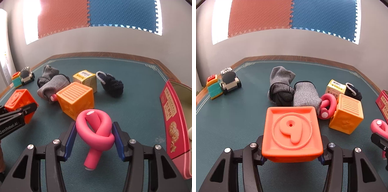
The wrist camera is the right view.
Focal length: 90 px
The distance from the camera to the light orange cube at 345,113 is 133 mm.
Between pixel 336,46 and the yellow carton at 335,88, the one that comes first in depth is the yellow carton at 335,88.
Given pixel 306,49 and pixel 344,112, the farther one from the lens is pixel 306,49.
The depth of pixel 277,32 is 572 mm.
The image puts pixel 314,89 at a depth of 197 mm.
